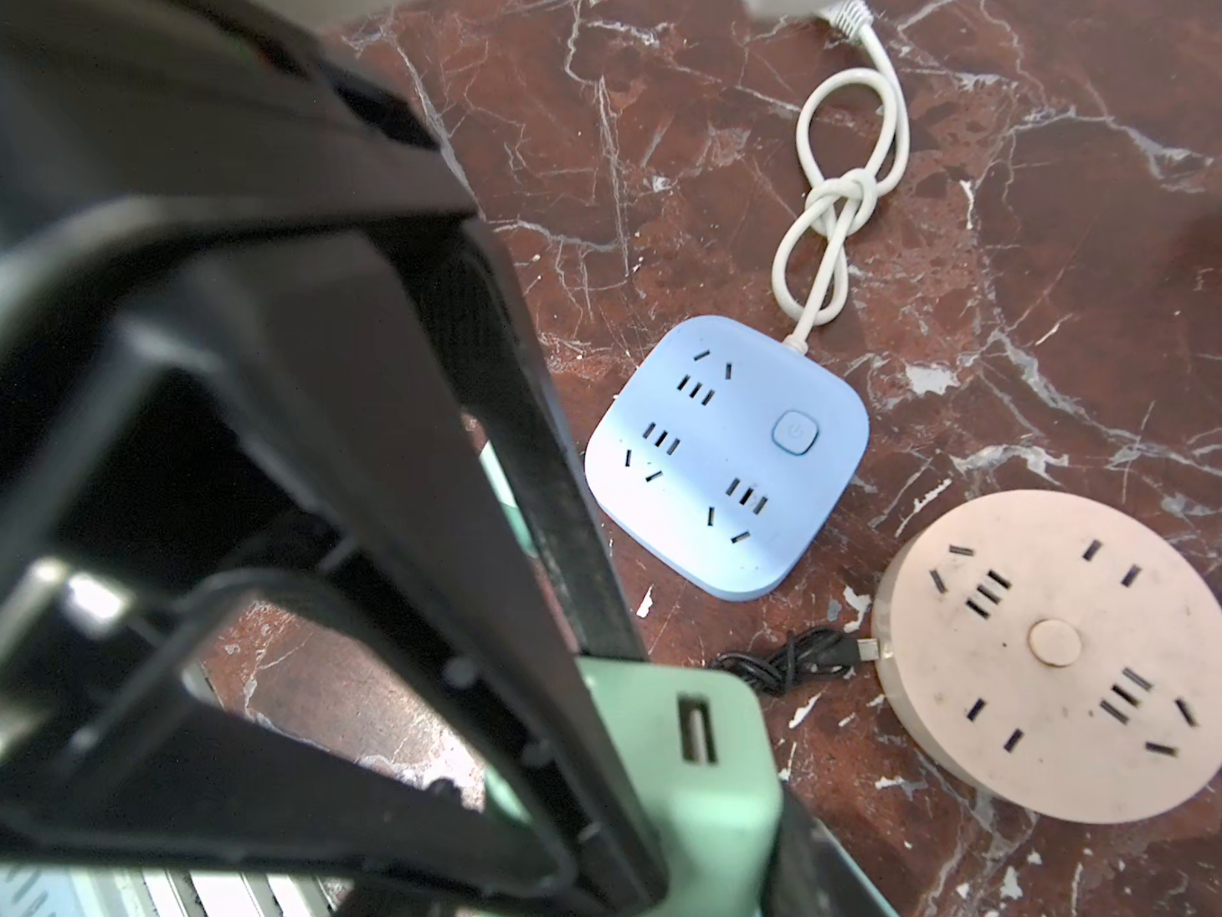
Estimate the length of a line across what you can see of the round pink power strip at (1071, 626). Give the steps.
Actual span: about 10.0 cm
Edge pixels: (999, 794), (1121, 513)
Span in the image = sqrt((1121 - 999)^2 + (794 - 513)^2) = 306 px
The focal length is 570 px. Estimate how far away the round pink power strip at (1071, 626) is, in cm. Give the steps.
Depth = focal length * actual span / span in the image = 570 * 10.0 / 306 = 18.6 cm
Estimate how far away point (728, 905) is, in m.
0.08
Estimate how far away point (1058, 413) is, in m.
0.24
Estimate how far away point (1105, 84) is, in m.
0.28
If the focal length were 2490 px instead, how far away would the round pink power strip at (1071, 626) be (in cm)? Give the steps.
Depth = focal length * actual span / span in the image = 2490 * 10.0 / 306 = 81.4 cm
